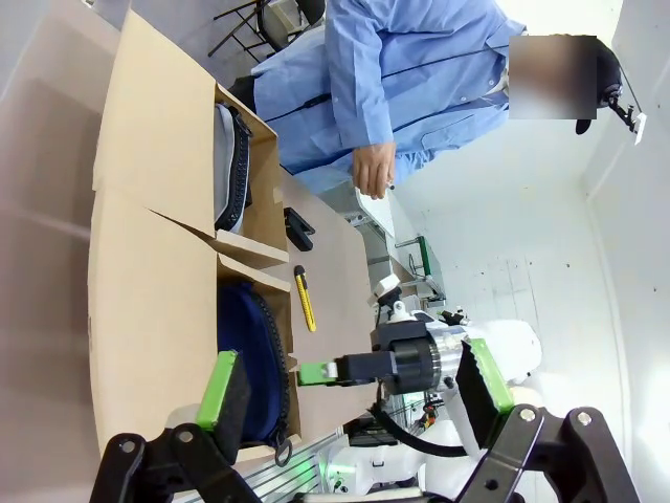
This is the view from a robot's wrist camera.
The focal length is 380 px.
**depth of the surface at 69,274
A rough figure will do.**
13 inches

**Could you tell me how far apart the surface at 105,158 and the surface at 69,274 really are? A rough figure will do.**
5 inches

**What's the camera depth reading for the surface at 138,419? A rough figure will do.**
9 inches

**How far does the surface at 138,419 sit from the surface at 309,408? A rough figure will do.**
21 inches

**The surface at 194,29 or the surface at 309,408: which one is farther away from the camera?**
the surface at 194,29

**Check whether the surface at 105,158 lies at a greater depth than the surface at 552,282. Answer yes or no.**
no

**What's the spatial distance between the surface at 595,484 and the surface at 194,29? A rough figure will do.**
104 inches

